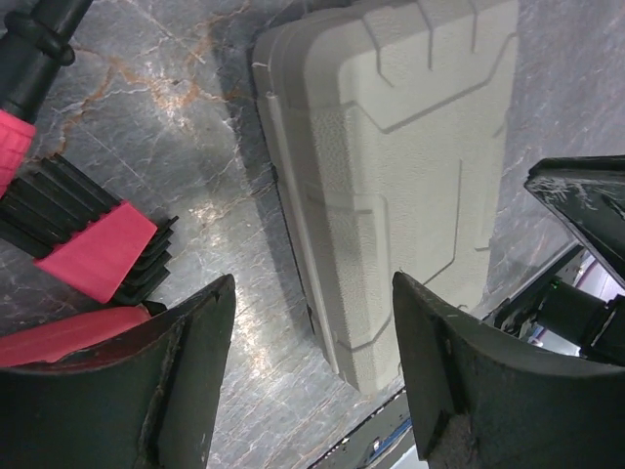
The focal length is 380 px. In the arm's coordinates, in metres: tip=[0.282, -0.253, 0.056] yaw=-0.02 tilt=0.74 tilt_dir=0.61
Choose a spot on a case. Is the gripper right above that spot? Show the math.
Case: pixel (385, 95)
Going straight down, the gripper lands at: (253, 240)
Error right in the image ~ 0.031 m
Error up in the image ~ 0.069 m
Image right, in the arm's axes = (cos(yaw), sin(yaw)) = (cos(-0.02), sin(-0.02)) = (1.000, -0.020)
Image up, in the arm's axes = (-sin(yaw), cos(yaw)) = (0.020, 1.000)
Move = error right * image right + error up * image up = 0.031 * (1.000, -0.020) + 0.069 * (0.020, 1.000) = (0.032, 0.068) m
Goal = tip + move = (0.282, -0.253) + (0.032, 0.068) = (0.314, -0.185) m
Distance to move = sqrt(0.032**2 + 0.068**2) = 0.075 m
Lined up (within 0.02 m)? 0.075 >= 0.02, so no
